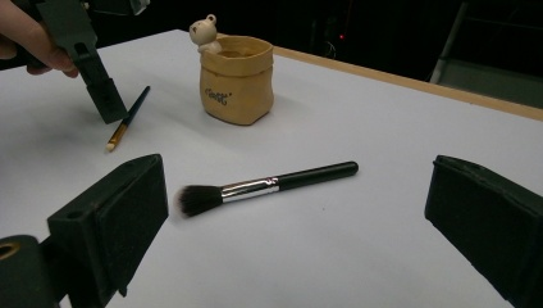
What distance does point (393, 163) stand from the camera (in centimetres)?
25.8

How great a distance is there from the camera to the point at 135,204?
69mm

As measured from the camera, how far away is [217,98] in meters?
0.296

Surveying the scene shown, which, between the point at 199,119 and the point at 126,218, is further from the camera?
the point at 199,119

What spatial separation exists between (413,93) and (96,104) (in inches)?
14.80

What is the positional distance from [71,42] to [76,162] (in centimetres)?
10.7

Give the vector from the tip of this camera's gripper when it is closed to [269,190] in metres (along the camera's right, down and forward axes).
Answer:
(-0.010, 0.022, 0.108)

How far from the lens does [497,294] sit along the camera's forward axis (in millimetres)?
162

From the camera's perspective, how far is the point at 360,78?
41.7 centimetres

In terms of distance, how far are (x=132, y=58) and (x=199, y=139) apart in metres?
0.298

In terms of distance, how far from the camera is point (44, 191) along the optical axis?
0.228 m

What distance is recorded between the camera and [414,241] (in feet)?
0.624

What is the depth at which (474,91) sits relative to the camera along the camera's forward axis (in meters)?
1.410

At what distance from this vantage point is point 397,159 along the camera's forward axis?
263 mm

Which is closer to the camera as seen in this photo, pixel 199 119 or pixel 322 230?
pixel 322 230

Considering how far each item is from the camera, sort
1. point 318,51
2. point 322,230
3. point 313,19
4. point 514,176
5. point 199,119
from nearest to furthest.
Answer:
1. point 322,230
2. point 514,176
3. point 199,119
4. point 313,19
5. point 318,51

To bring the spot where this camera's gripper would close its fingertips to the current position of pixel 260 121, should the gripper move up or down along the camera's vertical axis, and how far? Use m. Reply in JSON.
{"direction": "up", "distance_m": 0.044}

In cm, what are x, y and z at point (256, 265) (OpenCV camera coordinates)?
(-0.9, 7.1, 17.7)

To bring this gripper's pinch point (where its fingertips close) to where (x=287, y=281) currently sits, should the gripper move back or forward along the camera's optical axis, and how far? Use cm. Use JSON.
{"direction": "forward", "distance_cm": 5.6}

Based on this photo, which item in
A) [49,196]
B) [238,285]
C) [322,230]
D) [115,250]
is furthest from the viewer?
[49,196]

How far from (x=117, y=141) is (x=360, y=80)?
0.333 meters

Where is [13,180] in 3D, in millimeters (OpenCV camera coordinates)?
(-222, 23, 238)

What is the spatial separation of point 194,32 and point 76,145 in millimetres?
164

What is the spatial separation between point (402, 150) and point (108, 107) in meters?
0.285

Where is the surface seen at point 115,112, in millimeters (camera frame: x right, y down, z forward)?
(-147, -39, 262)

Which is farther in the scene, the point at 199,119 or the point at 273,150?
the point at 199,119

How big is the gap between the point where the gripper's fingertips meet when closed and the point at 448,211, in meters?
0.054
